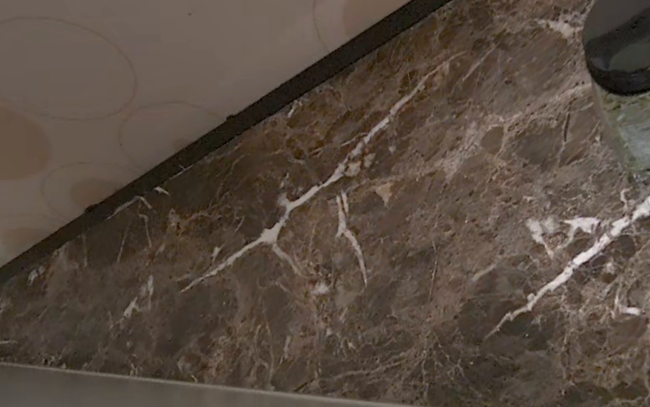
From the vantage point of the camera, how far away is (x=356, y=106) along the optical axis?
439 mm

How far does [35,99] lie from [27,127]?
0.118 feet

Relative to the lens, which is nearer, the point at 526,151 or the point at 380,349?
the point at 526,151

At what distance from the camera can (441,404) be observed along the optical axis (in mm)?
332

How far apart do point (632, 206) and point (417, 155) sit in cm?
15.1

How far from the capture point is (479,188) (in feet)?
1.167

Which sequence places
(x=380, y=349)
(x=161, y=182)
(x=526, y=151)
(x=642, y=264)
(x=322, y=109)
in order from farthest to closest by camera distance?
(x=161, y=182) > (x=322, y=109) > (x=380, y=349) > (x=526, y=151) > (x=642, y=264)

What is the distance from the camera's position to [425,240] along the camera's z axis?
37.1 centimetres

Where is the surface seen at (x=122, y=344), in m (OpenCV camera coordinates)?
(-0.167, 0.118, 0.535)

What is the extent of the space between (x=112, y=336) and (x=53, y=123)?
0.575ft

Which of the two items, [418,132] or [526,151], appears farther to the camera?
[418,132]

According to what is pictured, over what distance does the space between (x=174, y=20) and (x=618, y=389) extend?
394mm

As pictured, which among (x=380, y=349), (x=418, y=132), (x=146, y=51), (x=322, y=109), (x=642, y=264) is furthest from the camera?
(x=146, y=51)

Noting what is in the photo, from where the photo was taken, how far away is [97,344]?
55.5 cm

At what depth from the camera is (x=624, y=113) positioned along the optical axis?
0.234 metres

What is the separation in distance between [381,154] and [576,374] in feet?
0.657

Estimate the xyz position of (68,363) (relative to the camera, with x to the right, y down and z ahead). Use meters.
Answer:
(-0.225, 0.141, 0.573)

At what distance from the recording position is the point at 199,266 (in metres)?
0.500

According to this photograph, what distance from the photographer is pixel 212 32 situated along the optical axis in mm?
485

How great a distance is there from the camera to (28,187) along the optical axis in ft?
2.025

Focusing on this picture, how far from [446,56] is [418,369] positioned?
8.00 inches

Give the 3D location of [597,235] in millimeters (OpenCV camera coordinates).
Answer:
(157, 16, 299)

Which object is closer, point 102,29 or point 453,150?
point 453,150
